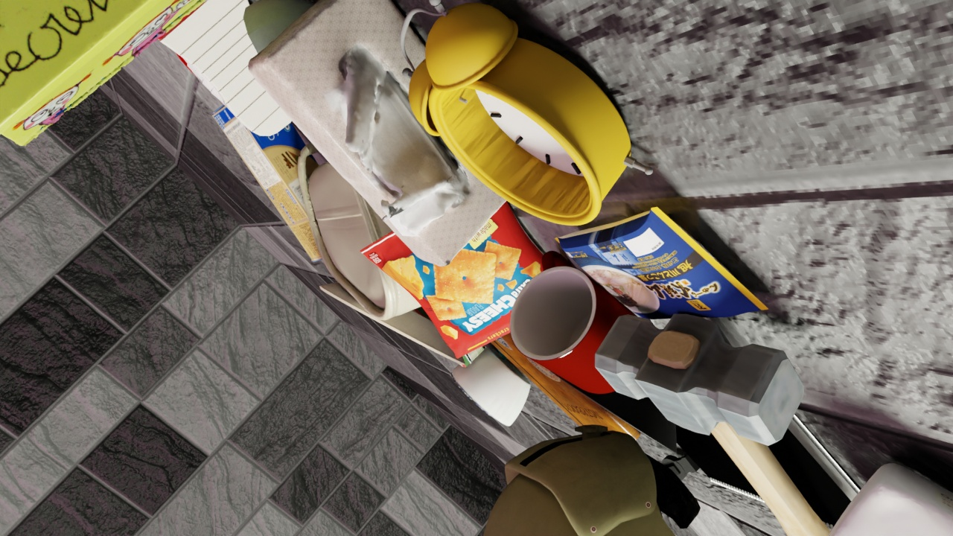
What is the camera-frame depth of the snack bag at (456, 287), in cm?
58.1
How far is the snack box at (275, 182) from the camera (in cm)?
80.0
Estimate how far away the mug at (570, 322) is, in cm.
52.5
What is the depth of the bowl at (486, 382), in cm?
98.0
